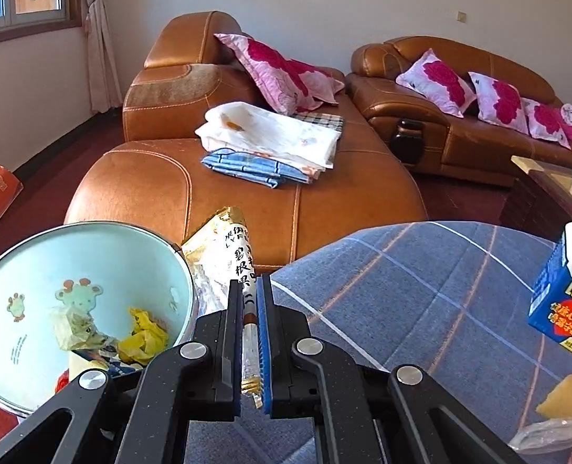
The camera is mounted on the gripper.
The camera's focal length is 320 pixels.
Check whether the point at x=432, y=281 lies at a greater depth than the gold-ended wrapper at x=233, y=250. Yes or no?
Answer:
Yes.
which is nearer, the surface at x=39, y=290 or the surface at x=116, y=39
Answer:
surface at x=39, y=290
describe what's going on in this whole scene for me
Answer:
a black two-fingered gripper is held over a table in what looks like a living room, close to a shiny wrapper. there's a round dish with crumpled wrappers in it on the left and part of a blue box on the right. behind the table are brown leather-look sofas with cushions and some folded fabric on one of them.
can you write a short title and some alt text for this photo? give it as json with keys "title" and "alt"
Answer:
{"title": "gripper over a living room table", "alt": "a black gripper reaches over a cloth-covered table with a round dish and wrappers, with brown sofas in the background"}
Relative to the camera, is the surface at x=155, y=324 farther off than the surface at x=514, y=198? Yes or no?
Answer:
No.
The surface at x=514, y=198 to the gold-ended wrapper at x=233, y=250, how far, in millimetres?
Answer:
1461
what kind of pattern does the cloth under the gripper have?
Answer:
a plaid of thin pale and brownish lines
